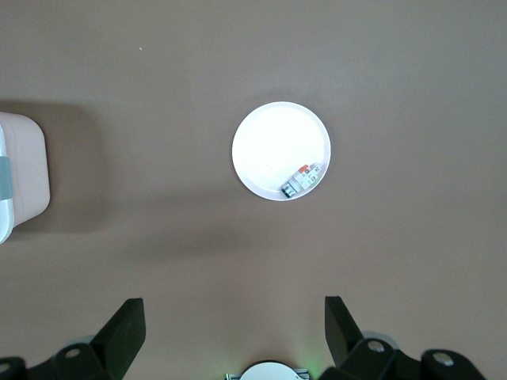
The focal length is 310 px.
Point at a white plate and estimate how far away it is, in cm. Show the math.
Location: (282, 138)
Opposite edges: (232, 151), (330, 151)
Size in pixels = 330 - 232 = 98 px
True size ≈ 18.5 cm
Distance from the camera = focal length × true size / size in pixels = 310 × 18.5 / 98 = 58.5 cm
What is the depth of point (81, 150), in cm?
59.3
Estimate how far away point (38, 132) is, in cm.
56.4
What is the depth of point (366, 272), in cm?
63.5
